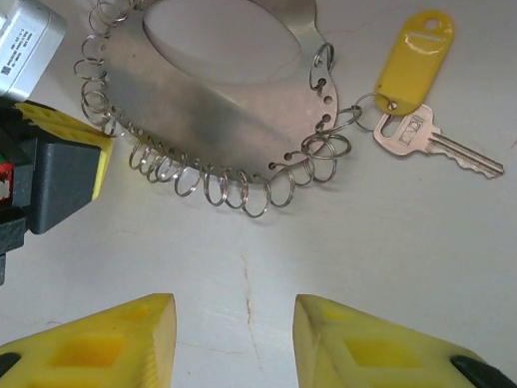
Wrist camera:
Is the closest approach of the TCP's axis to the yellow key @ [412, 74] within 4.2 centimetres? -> Nope
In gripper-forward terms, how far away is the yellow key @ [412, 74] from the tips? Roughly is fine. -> About 11 centimetres
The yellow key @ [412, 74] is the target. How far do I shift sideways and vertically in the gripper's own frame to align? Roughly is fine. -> 8 centimetres to the right and 3 centimetres up
